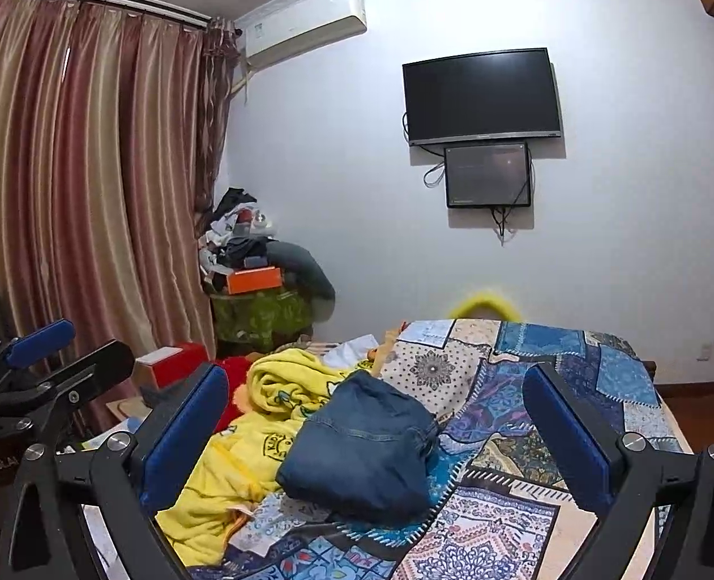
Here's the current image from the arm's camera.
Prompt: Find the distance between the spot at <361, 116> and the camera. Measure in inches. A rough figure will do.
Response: 67

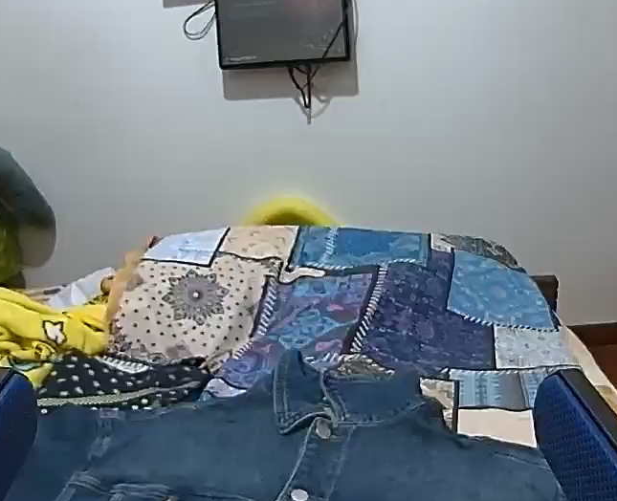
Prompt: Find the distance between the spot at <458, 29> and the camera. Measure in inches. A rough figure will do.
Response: 64

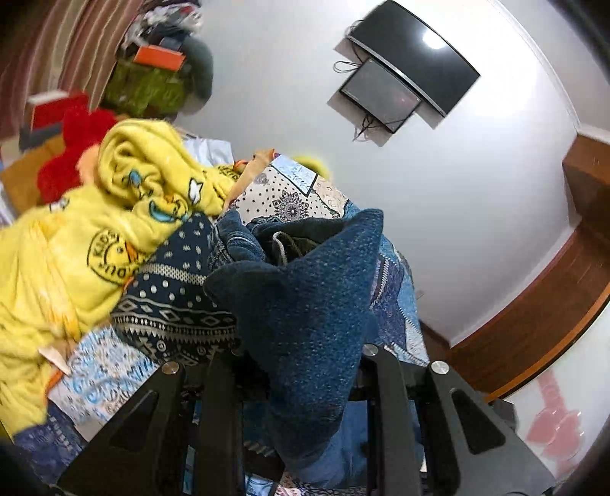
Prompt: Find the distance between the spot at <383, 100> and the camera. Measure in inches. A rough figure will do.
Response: 41

